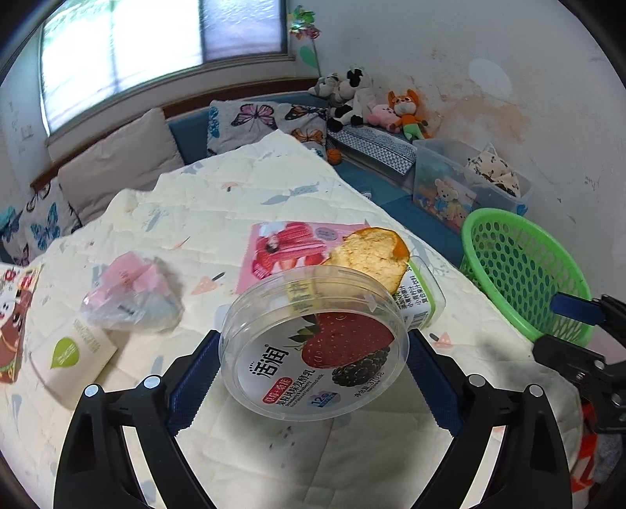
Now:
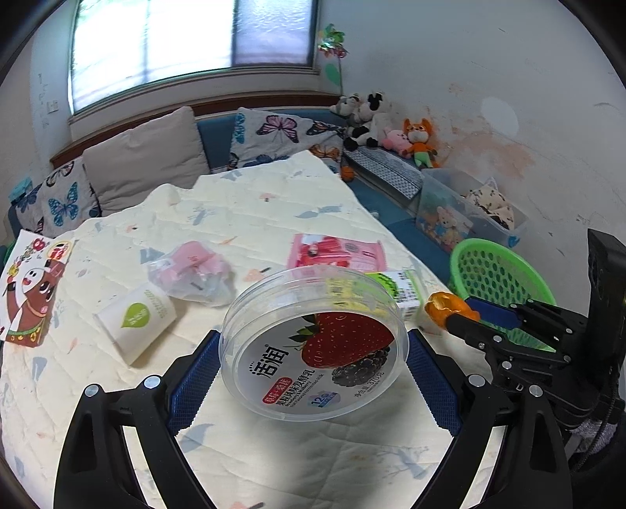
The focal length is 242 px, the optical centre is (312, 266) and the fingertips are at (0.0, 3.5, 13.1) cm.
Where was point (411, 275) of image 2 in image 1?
[414, 264]
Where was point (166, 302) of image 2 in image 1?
[97, 332]
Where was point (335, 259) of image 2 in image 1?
[303, 252]
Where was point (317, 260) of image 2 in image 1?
[279, 257]
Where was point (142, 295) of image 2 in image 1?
[70, 327]
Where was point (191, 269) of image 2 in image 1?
[123, 288]
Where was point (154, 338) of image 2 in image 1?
[97, 374]
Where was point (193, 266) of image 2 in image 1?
[126, 284]
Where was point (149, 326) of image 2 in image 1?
[81, 364]
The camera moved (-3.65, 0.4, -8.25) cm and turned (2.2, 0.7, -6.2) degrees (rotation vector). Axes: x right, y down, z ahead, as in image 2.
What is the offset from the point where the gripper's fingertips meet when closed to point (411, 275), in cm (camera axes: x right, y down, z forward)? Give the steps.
In image 1: (414, 264)
Lens distortion: small
Corrected for the turn = (414, 264) rotated by (-2.2, -0.7, 6.2) degrees = (410, 284)
Parallax in y = 284 − 275 = 9 px, too small to triangulate
Depth ≈ 25.7 cm
Right of the camera ≈ 11.3 cm
Down from the camera ≈ 1.1 cm
From the fingertips = (right, down, depth) − fingertips = (11.3, 1.1, 25.7) − (0.0, 3.5, 13.1) = (11.3, -2.4, 12.6) cm
Between the fingers? no
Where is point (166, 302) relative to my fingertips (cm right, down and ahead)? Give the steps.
In image 1: (97, 332)
Lens distortion: too large to triangulate
Depth ≈ 21.2 cm
Right of the camera ≈ -14.8 cm
Down from the camera ≈ 3.6 cm
From the fingertips = (right, down, depth) − fingertips = (-14.8, 3.6, 21.2) − (0.0, 3.5, 13.1) = (-14.8, 0.1, 8.1) cm
Between the fingers? no
